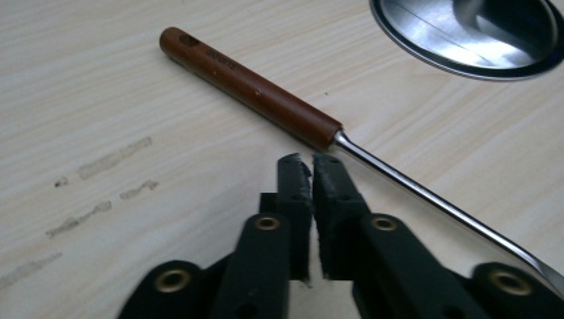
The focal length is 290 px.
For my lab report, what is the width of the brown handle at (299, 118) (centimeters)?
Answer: 1.8 cm
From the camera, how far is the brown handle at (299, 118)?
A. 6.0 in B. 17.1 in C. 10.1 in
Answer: A
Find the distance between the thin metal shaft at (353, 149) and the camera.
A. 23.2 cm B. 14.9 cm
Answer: B
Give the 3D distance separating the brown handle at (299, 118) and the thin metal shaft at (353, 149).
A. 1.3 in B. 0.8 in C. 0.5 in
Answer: A
